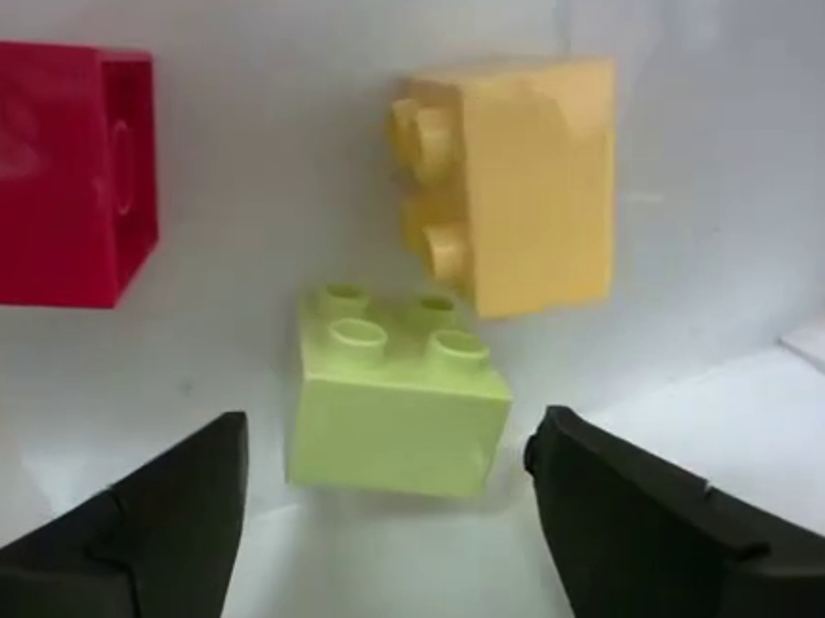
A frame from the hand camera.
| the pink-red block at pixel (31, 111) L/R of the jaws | left |
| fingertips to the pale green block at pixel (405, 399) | right by 0.1 centimetres, up by 1.2 centimetres, back by 1.1 centimetres |
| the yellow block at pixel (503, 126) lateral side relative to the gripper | right |
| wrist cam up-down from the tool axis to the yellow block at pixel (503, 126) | up by 5.3 centimetres |
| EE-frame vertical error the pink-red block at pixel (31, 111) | up by 5.4 centimetres |
